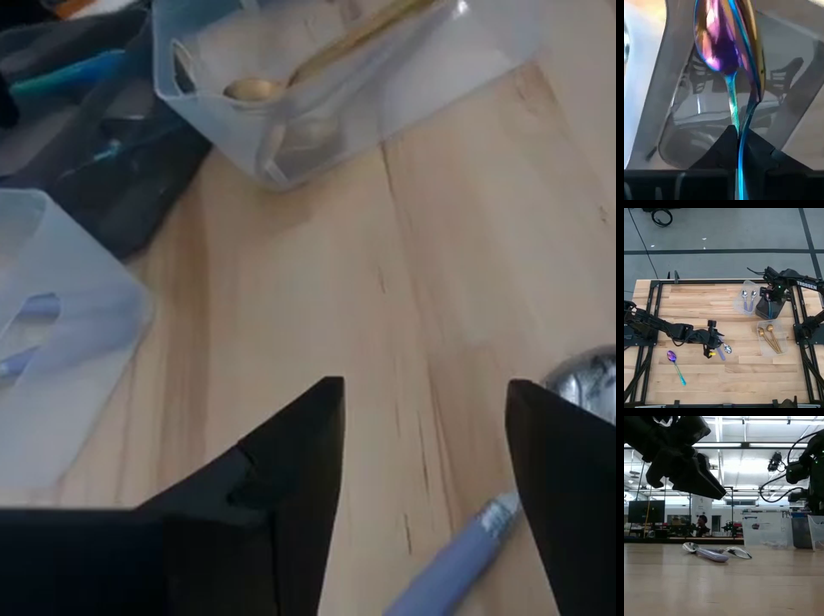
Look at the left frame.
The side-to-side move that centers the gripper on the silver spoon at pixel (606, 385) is 6 cm right.
